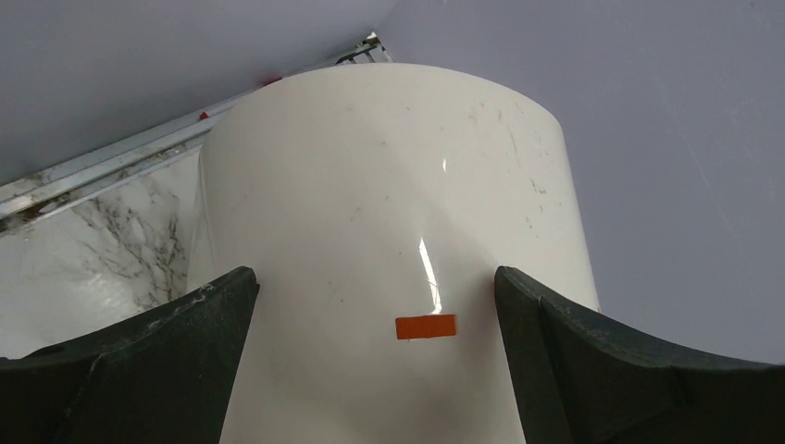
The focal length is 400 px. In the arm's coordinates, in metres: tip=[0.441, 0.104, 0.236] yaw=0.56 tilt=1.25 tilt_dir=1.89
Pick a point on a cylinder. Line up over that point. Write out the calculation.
Cylinder: at (385, 179)
Going straight down, the gripper lands at: (377, 277)
Gap right in the picture ≈ -0.005 m
Gap up in the picture ≈ 0.034 m
Picture right, in the arm's axes = (cos(yaw), sin(yaw)) = (cos(0.56), sin(0.56)) = (0.847, 0.531)
Picture up, in the arm's axes = (-sin(yaw), cos(yaw)) = (-0.531, 0.847)
Move = gap right * picture right + gap up * picture up = -0.005 * (0.847, 0.531) + 0.034 * (-0.531, 0.847) = (-0.022, 0.026) m
Target = tip + move = (0.441, 0.104) + (-0.022, 0.026) = (0.419, 0.130) m
Distance to move = sqrt((-0.022)^2 + 0.026^2) = 0.034 m
Lined up already (within 0.02 m)? 0.034 >= 0.02, so no
